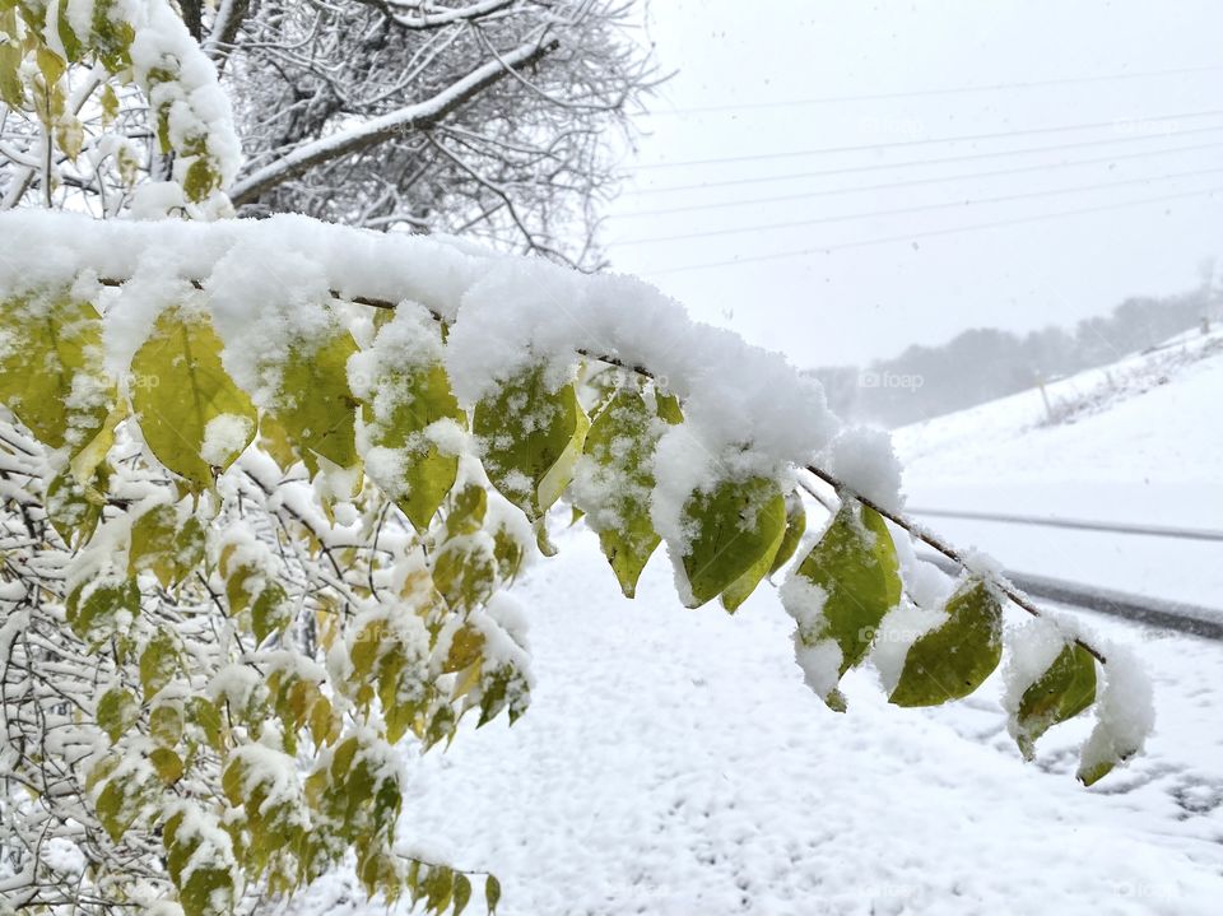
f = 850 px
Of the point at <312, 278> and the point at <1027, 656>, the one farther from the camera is the point at <1027, 656>.
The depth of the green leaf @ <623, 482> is 0.234 m.
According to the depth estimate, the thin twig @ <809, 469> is 0.235 m from the camera.
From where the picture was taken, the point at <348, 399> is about 0.218 m away.
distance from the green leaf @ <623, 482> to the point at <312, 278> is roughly 0.097 m
